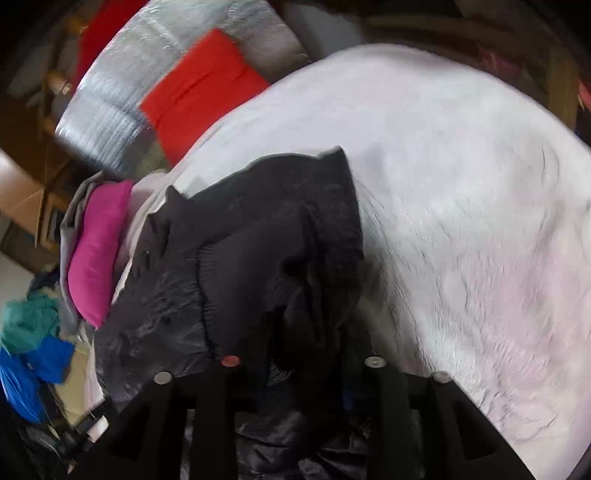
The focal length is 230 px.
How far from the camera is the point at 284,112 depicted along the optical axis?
0.307 m

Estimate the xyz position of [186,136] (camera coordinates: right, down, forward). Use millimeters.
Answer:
(-336, -369, 550)

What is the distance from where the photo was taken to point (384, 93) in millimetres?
211

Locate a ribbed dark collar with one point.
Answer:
(295, 229)

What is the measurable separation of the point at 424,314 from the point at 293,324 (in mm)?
72

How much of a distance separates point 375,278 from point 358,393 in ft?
0.267

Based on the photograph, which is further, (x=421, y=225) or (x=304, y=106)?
(x=304, y=106)

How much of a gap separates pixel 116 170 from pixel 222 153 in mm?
843

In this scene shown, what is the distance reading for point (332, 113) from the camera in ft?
0.784

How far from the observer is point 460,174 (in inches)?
4.99

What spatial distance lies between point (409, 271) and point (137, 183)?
28.50 inches

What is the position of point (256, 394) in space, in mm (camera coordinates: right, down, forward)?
(-14, 45, 64)

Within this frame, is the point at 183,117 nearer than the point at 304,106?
No

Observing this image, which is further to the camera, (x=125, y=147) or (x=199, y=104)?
(x=125, y=147)

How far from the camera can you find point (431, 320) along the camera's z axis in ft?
0.340

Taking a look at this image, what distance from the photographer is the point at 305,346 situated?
0.314 ft

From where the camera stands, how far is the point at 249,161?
279 mm

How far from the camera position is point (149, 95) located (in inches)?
21.15
